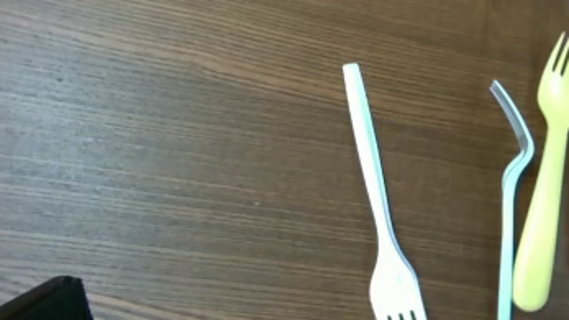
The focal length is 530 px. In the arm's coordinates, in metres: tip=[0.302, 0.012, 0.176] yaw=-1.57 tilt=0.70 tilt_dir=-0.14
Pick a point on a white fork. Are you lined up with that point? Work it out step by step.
White fork: pixel (397, 302)
Going straight down, the gripper lands at: (297, 263)
Error right in the picture ≈ 0.052 m
Error up in the picture ≈ -0.020 m
Picture right, in the arm's axes = (cos(yaw), sin(yaw)) = (cos(-1.57), sin(-1.57)) = (0.001, -1.000)
Picture up, in the arm's axes = (-sin(yaw), cos(yaw)) = (1.000, 0.001)
Move = error right * picture right + error up * picture up = 0.052 * (0.001, -1.000) + (-0.020) * (1.000, 0.001) = (-0.020, -0.052) m
Goal = tip + move = (0.302, 0.012) + (-0.020, -0.052) = (0.282, -0.040) m
Length of the move = sqrt((-0.020)^2 + (-0.052)^2) = 0.056 m
Lined up (within 0.02 m)? 0.056 >= 0.02, so no
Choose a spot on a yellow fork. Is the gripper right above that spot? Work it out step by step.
Yellow fork: pixel (561, 79)
Going straight down, the gripper lands at: (297, 263)
Error right in the picture ≈ 0.153 m
Error up in the picture ≈ 0.106 m
Picture right, in the arm's axes = (cos(yaw), sin(yaw)) = (cos(-1.57), sin(-1.57)) = (0.001, -1.000)
Picture up, in the arm's axes = (-sin(yaw), cos(yaw)) = (1.000, 0.001)
Move = error right * picture right + error up * picture up = 0.153 * (0.001, -1.000) + 0.106 * (1.000, 0.001) = (0.106, -0.153) m
Goal = tip + move = (0.302, 0.012) + (0.106, -0.153) = (0.408, -0.141) m
Length of the move = sqrt(0.106^2 + (-0.153)^2) = 0.186 m
Lined up (within 0.02 m)? 0.186 >= 0.02, so no
